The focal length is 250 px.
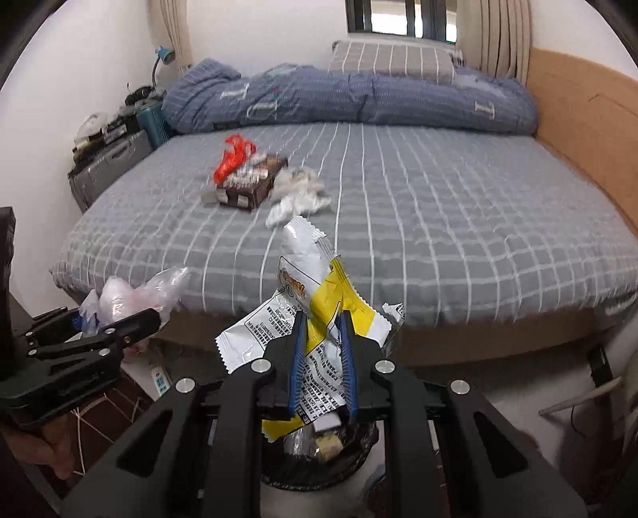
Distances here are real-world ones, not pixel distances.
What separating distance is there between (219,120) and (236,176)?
754mm

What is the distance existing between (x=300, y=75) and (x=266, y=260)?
35.34 inches

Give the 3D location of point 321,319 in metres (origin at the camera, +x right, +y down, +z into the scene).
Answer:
(-0.002, 0.028, 0.115)

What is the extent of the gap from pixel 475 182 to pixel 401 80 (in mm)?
624

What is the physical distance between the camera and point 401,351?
1.342ft

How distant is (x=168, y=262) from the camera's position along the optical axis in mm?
347

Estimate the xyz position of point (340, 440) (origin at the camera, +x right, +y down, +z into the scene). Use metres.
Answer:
(0.039, 0.465, 0.510)

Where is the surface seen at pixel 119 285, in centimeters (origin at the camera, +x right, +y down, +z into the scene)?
(-15.0, 1.9, 13.2)

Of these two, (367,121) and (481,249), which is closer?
(481,249)

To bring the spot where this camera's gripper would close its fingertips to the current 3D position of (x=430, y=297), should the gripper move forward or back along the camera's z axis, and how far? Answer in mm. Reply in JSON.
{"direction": "forward", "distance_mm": 168}

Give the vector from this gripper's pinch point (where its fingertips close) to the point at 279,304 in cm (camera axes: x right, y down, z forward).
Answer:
(-2.7, -1.1, 0.7)

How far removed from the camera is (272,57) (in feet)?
3.390

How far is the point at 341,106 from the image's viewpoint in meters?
0.827

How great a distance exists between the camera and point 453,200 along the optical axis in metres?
0.431

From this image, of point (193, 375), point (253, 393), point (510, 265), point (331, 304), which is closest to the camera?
point (253, 393)

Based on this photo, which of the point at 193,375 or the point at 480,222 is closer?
the point at 480,222

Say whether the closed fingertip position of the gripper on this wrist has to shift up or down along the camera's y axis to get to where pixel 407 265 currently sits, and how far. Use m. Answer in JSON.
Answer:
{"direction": "up", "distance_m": 0.029}

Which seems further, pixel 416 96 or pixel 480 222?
pixel 416 96

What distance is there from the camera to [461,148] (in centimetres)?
67.8

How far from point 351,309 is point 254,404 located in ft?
0.238

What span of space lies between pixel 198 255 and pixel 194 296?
2.57 inches

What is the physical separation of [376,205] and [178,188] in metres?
0.494

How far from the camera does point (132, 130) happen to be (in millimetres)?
849

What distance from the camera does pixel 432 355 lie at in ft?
1.373

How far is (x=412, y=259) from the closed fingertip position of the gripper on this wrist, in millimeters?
228

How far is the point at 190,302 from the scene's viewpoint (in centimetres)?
33.2

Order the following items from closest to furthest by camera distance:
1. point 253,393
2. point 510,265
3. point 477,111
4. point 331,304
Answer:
point 253,393 < point 331,304 < point 510,265 < point 477,111
